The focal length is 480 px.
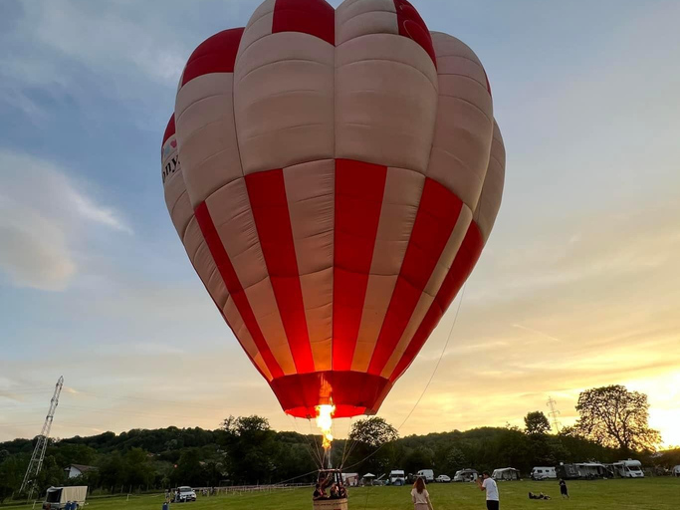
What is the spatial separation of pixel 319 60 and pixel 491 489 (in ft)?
23.8

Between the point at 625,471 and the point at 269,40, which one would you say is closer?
the point at 269,40

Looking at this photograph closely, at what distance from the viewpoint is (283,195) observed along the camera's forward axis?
23.4 feet

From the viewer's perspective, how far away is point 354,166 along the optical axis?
708 cm

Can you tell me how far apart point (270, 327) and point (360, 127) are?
339 cm

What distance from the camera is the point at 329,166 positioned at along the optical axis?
7.10 meters

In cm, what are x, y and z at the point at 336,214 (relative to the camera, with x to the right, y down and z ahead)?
(-6, -60, 717)

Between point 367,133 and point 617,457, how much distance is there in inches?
2248

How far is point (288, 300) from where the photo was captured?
24.3 ft

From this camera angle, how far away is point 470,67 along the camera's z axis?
28.4 feet

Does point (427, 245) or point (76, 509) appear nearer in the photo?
point (427, 245)

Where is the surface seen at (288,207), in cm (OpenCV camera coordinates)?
(-78, -71, 717)

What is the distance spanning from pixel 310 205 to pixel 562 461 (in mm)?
51785

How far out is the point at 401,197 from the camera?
7328mm

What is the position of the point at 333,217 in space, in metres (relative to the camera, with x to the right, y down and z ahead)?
(-0.11, -0.56, 7.19)

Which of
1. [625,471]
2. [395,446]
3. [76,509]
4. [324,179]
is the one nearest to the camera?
[324,179]

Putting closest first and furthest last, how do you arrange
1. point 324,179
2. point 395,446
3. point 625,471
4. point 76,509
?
1. point 324,179
2. point 76,509
3. point 625,471
4. point 395,446

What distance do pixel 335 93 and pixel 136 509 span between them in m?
21.0

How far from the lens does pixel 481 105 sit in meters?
8.38

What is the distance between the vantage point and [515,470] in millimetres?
46361

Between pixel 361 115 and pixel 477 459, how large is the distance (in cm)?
6283

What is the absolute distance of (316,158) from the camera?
7078 millimetres

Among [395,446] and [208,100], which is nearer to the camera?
[208,100]
